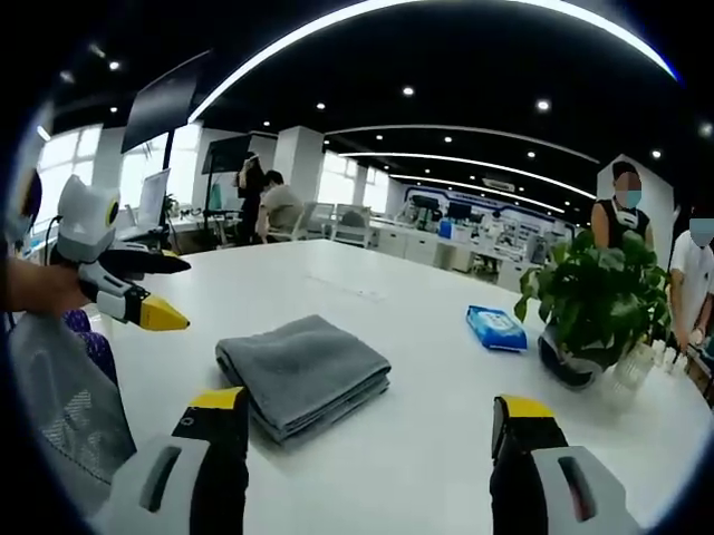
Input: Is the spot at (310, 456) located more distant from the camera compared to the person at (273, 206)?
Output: no
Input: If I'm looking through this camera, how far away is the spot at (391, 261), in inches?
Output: It's 44.2 inches away.
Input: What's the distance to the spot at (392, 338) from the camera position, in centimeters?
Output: It's about 43.6 centimeters away.
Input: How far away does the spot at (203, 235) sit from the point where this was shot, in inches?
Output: 71.4 inches or so.
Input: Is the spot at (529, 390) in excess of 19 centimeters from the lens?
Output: yes
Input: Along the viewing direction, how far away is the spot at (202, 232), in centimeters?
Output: 180.0 centimeters, roughly.
